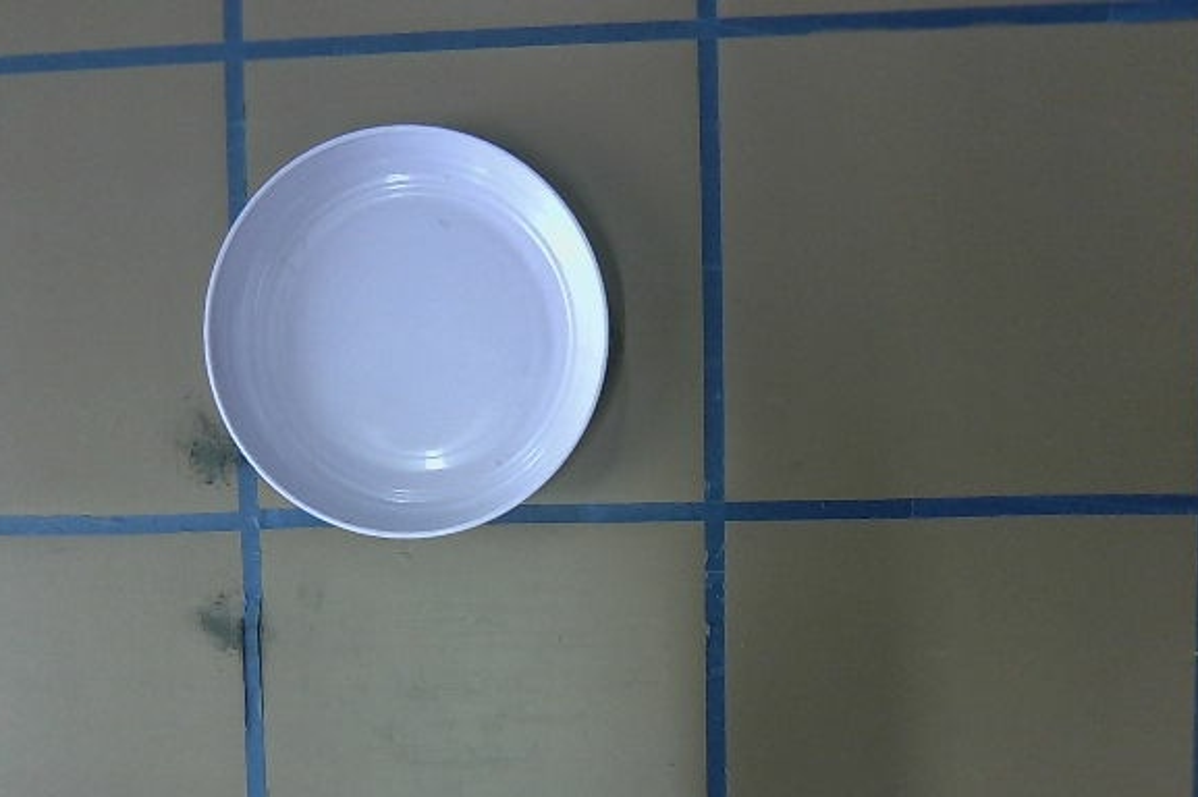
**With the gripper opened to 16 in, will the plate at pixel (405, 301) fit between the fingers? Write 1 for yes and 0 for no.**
1

